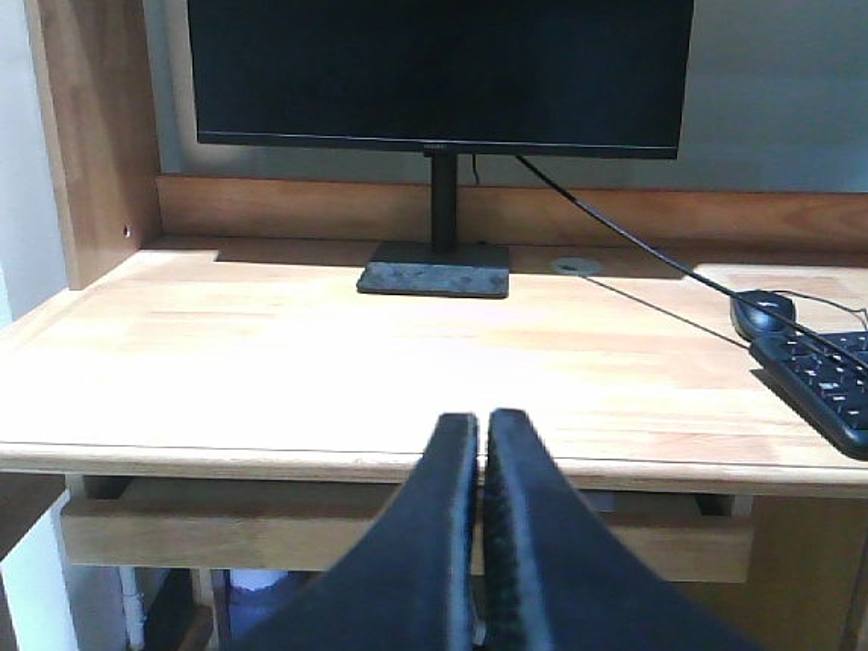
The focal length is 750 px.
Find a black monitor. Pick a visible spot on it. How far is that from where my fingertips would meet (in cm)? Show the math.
Where the fingertips would meet: at (487, 462), depth ≈ 12.0 cm
Black monitor: at (440, 46), depth ≈ 80.6 cm
Ahead = object depth - fingertip depth = 80.6 - 12.0 = 68.6 cm
Right of the fingertips ≈ -5.0 cm
Down from the fingertips ≈ -27.5 cm
Straight-line distance = √(ahead² + right² + down²) = √(68.6² + (-5.0)² + (-27.5)²) = 74.1 cm
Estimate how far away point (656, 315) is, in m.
0.799
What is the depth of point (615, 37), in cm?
80.1
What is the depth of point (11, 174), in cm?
78.3
